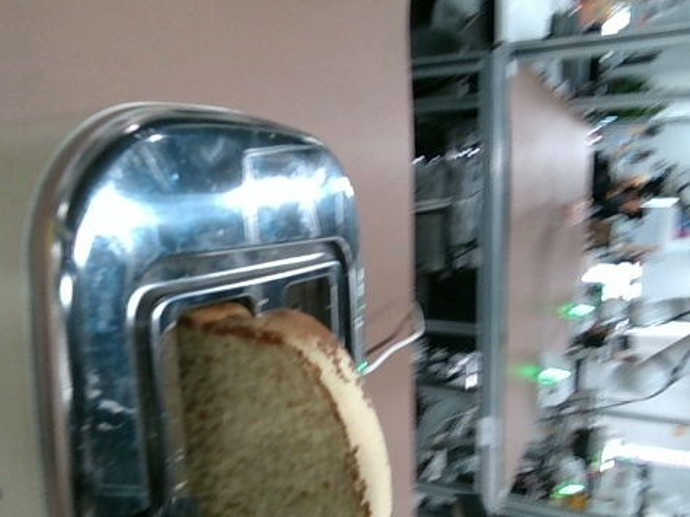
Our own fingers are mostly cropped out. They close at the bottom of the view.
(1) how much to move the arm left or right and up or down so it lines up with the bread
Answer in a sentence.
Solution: The in-plane displacement between the gripper axis and the bread amounts to 1.1 cm to the left and 1.2 cm up.
